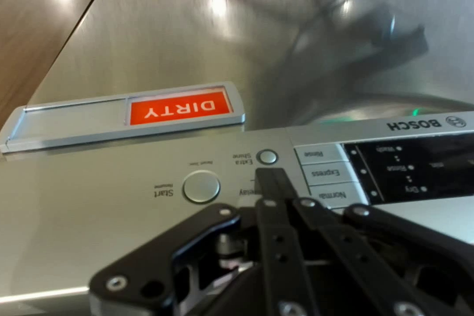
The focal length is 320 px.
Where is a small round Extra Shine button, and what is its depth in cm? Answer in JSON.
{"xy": [267, 156], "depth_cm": 19.6}
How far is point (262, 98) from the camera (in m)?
0.28
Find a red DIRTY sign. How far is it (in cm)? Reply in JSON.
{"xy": [179, 107], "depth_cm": 25.0}
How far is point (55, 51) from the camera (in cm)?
39.5
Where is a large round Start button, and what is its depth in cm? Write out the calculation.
Location: (201, 186)
Edges: (182, 187), (220, 187)
Span in the image = 220 − 182 = 38 px
True span ≈ 2.2 cm
Distance from the camera = focal length × true span / span in the image = 320 × 2.2 / 38 = 18.5 cm
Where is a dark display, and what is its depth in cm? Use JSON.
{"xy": [431, 169], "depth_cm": 18.8}
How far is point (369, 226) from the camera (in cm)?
11.3
